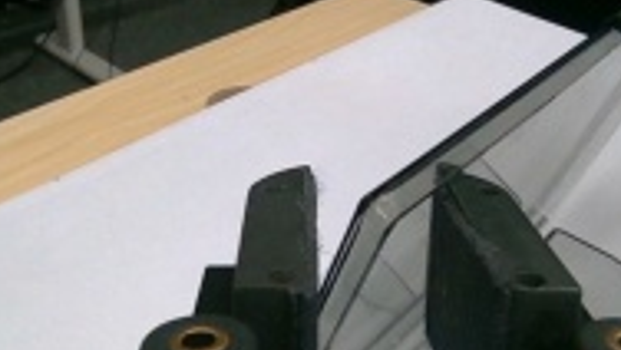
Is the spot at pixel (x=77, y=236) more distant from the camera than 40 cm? Nope.
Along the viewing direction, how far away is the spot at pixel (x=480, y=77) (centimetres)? 49.2 cm.
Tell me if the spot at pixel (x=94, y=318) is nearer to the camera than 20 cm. Nope.
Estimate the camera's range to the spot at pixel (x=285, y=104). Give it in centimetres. 44.3 cm.
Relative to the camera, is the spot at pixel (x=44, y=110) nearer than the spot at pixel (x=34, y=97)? Yep.
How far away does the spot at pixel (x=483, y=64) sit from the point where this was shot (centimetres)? 50.8 cm.
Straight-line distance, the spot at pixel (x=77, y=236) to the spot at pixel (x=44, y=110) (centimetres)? 15.4 cm.
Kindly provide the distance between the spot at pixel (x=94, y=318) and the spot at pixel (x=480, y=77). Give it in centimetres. 31.3 cm.
